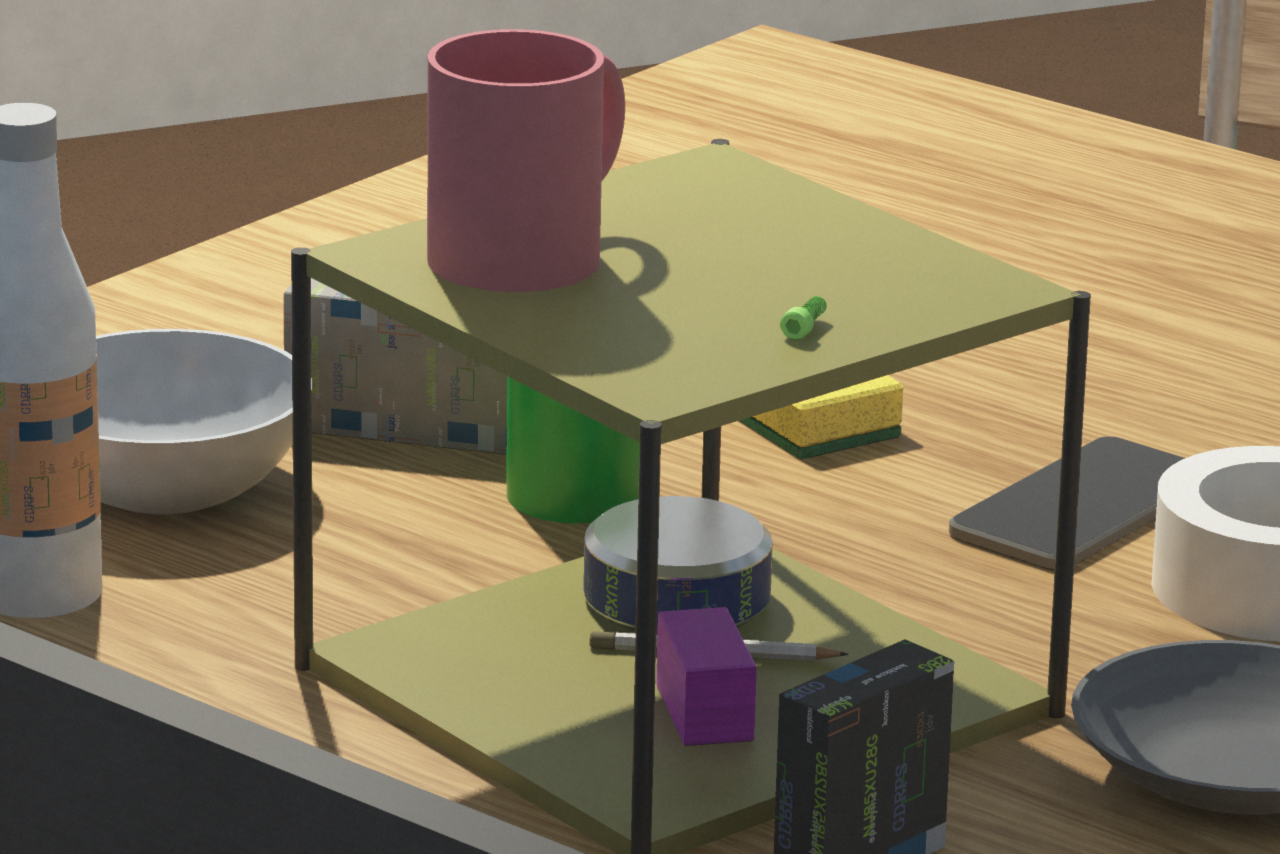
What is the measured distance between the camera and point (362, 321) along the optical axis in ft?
7.761

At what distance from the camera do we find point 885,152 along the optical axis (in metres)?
2.791

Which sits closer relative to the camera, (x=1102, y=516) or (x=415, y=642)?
(x=415, y=642)

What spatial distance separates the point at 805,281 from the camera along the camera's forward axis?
2.055m

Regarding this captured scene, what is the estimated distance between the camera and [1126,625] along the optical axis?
7.252 ft

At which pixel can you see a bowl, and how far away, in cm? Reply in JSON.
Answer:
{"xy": [188, 405], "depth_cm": 237.2}

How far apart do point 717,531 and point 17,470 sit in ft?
1.035

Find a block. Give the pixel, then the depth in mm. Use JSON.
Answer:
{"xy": [706, 676], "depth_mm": 2054}

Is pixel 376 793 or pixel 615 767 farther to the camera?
pixel 615 767

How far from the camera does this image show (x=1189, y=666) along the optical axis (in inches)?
83.54

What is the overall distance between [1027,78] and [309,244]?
3278 mm

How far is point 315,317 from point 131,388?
0.317 feet

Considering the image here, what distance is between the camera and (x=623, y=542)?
217.4 centimetres

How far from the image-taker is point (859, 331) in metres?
2.004

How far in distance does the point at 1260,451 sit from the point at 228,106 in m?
3.469

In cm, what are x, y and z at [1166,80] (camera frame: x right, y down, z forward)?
(63.5, -41.8, 583.7)

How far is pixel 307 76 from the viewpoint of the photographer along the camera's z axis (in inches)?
223.07

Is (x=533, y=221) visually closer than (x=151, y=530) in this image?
Yes

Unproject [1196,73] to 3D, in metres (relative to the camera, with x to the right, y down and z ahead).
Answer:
(0.674, -0.428, 5.864)
